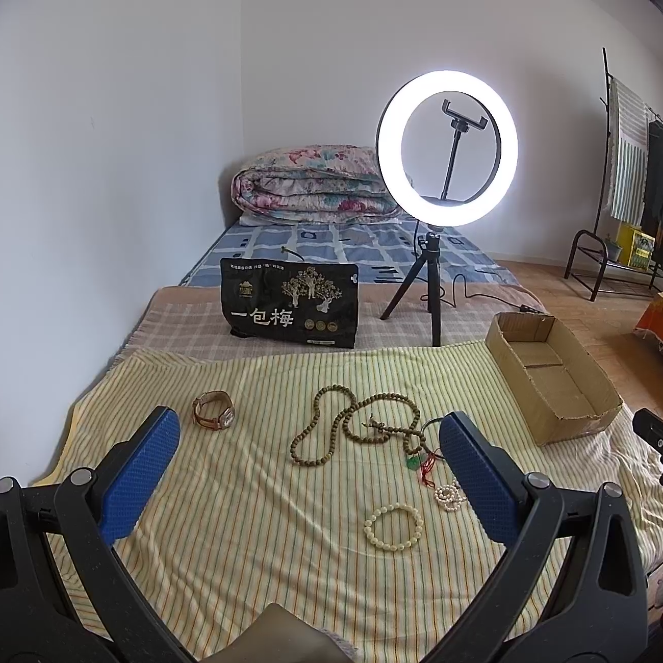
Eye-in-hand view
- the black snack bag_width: 5.3 inches
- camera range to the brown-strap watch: 15.2 inches
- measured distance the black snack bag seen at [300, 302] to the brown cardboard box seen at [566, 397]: 19.3 inches
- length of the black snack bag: 9.2 inches
